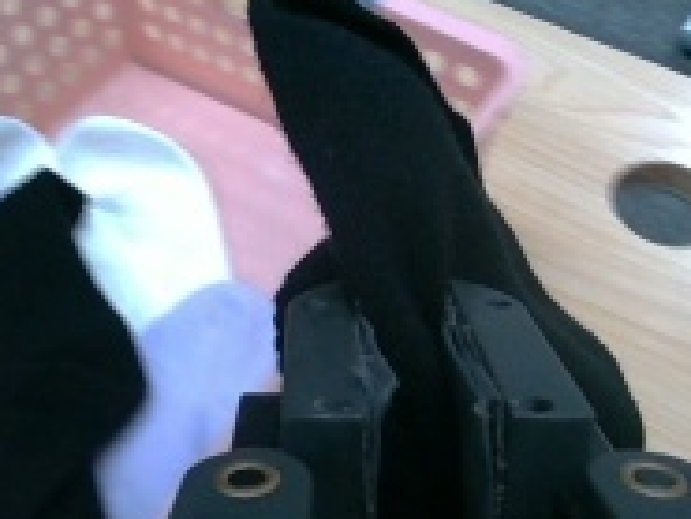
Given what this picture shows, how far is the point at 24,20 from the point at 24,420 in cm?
17.9

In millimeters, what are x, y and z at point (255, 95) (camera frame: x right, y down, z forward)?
(-42, -77, 384)

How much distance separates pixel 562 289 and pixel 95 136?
210mm

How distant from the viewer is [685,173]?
0.38m

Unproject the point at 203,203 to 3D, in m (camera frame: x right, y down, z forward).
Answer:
(-0.061, -0.024, 0.351)

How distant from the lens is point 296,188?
36.5 cm

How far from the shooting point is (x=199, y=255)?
0.34 metres

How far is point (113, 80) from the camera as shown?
40.6 centimetres

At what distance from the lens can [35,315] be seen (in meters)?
0.29

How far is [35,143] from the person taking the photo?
35.1cm

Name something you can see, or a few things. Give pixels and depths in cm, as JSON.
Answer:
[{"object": "flat black sock", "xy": [1, 367], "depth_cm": 27.8}, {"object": "dark black fabric sock", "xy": [360, 117], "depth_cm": 10.2}, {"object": "worktop", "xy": [670, 203], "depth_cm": 37.5}]

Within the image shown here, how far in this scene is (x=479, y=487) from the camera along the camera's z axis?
0.08 metres

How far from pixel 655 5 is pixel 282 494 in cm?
151.8

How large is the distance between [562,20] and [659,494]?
4.712 feet

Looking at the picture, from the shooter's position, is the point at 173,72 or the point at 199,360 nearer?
the point at 199,360

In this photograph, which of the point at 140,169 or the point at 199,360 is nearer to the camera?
the point at 199,360

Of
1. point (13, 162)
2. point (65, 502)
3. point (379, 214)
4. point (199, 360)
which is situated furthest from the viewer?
point (13, 162)

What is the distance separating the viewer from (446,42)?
307 millimetres
